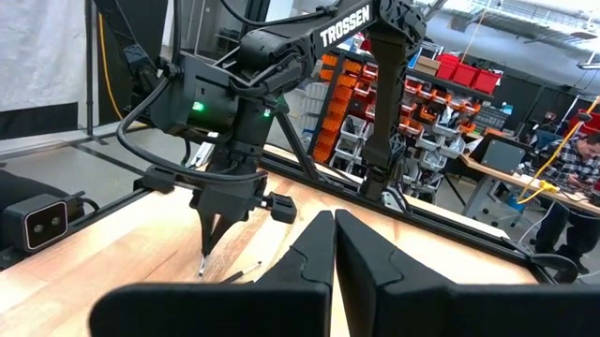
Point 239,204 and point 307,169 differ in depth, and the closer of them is point 239,204.
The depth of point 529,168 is 212.4 cm.
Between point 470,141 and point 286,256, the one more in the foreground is point 286,256.
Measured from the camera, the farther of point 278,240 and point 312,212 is point 312,212.
